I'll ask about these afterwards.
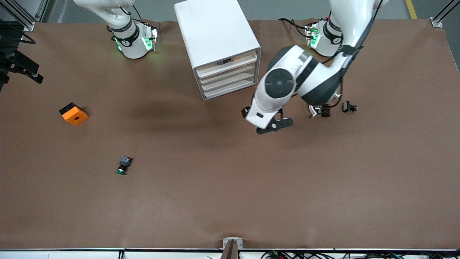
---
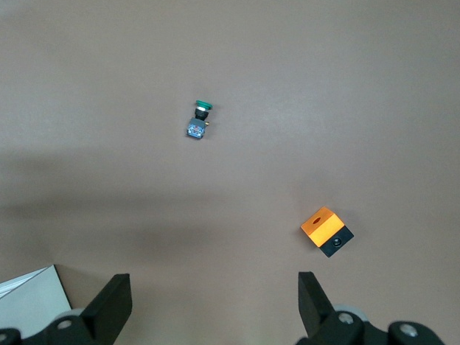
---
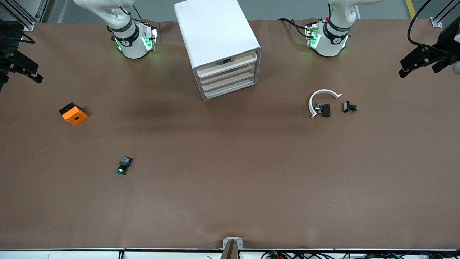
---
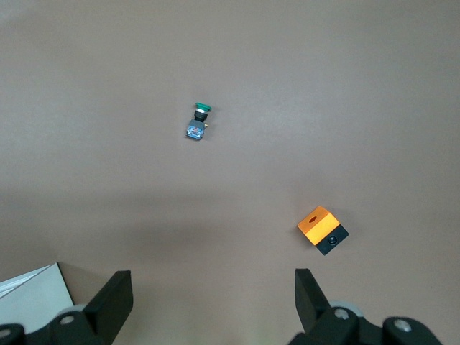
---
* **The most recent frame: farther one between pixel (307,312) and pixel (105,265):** pixel (105,265)
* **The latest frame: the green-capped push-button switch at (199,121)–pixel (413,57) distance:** 50.8 cm
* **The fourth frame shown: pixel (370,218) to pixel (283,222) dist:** 21.0 cm
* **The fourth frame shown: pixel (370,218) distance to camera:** 66.5 cm
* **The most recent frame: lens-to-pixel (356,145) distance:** 64.8 cm
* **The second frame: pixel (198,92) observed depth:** 63.9 cm
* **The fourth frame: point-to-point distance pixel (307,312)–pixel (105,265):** 67.0 cm
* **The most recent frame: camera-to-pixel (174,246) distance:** 67.3 cm
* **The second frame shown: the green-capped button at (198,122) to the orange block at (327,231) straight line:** 35.6 cm
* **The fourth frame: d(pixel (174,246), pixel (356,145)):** 49.4 cm
